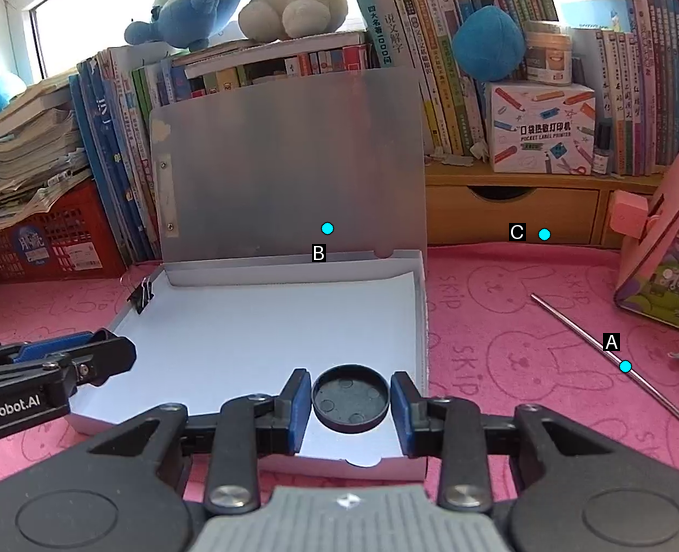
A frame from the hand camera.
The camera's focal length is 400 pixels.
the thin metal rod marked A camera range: 26 centimetres.
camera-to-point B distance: 42 centimetres.
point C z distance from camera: 41 centimetres.
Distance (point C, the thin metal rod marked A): 19 centimetres.
